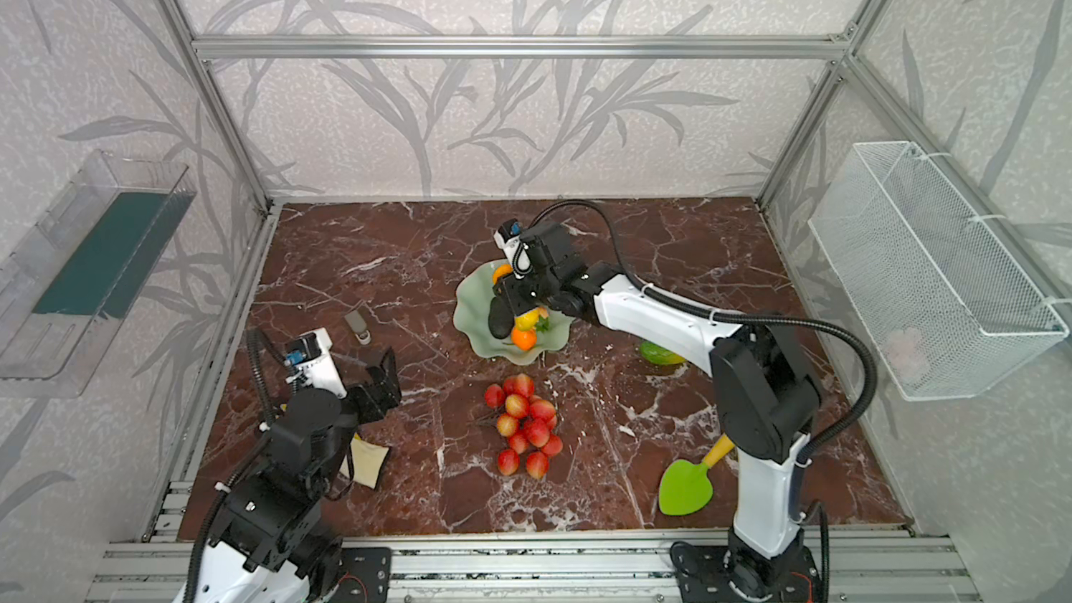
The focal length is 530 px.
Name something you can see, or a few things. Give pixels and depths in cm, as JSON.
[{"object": "small grey block", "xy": [358, 325], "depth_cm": 98.6}, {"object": "green toy spatula yellow handle", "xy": [685, 488], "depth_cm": 83.4}]
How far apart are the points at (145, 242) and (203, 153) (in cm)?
42.8
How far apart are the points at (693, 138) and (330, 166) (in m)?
0.815
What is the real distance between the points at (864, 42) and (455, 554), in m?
1.103
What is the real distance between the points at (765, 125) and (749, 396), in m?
0.823
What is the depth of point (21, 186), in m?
0.640
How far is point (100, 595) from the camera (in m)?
0.744
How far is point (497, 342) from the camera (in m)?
0.986
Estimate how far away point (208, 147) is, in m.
1.061
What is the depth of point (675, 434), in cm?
89.6
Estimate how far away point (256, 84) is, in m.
1.037
